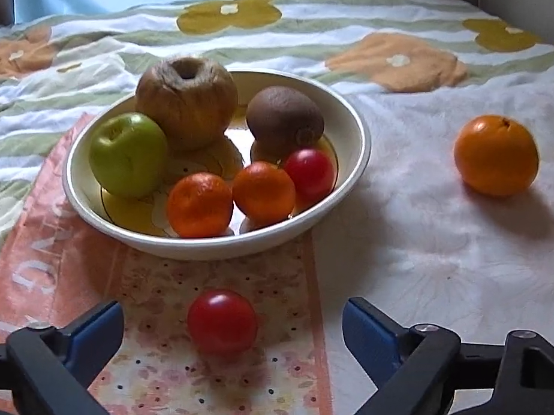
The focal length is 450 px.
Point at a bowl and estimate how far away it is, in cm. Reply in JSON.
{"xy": [354, 143], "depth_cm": 27.8}
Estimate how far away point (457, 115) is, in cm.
33.8
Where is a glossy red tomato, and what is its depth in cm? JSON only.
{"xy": [222, 321], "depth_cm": 19.6}
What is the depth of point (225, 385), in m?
0.19
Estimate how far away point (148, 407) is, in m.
0.19
